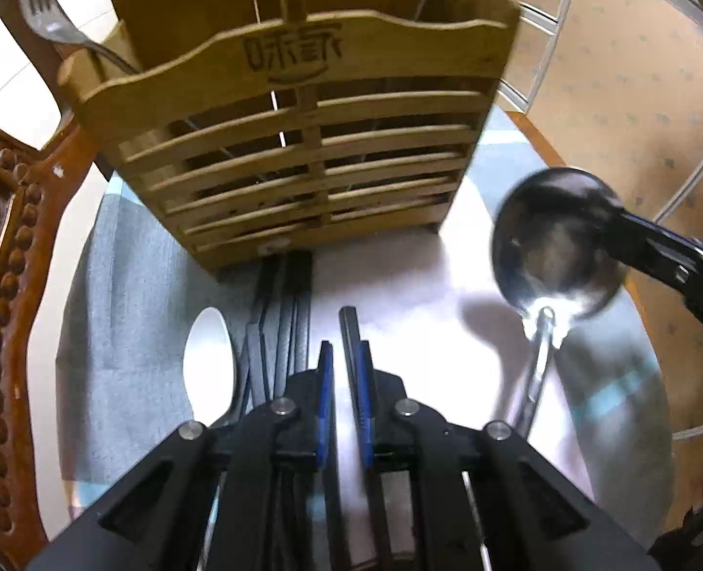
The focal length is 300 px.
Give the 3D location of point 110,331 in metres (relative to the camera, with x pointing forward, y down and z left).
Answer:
(0.135, 0.030, 0.145)

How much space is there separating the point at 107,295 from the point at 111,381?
0.054 meters

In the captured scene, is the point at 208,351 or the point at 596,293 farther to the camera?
the point at 208,351

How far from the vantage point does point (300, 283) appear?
15.3 centimetres

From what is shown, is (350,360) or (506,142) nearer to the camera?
(350,360)

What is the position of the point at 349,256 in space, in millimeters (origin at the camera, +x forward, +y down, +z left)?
(163, -16, 1)

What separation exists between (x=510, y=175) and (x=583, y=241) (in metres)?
0.114

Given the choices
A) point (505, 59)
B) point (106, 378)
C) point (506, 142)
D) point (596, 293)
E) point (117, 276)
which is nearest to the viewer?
point (505, 59)

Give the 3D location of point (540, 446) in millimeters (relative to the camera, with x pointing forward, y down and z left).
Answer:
(112, 82, -96)

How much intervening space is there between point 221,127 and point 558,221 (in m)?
0.123

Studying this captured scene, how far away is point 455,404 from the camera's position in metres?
0.127

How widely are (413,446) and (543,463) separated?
0.035m

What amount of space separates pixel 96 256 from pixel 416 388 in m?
0.206

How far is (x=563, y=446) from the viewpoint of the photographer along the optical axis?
10.9 cm

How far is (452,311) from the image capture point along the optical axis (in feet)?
0.485

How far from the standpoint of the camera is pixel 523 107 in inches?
21.11

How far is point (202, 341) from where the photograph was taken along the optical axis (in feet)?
0.432

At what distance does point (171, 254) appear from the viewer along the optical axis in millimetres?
162

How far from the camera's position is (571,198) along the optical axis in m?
0.087

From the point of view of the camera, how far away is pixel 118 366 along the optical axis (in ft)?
0.426

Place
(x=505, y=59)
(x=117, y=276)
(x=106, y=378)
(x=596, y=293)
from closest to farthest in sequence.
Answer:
(x=505, y=59)
(x=596, y=293)
(x=106, y=378)
(x=117, y=276)

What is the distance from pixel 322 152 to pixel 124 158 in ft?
0.229

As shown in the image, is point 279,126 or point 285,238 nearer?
point 279,126
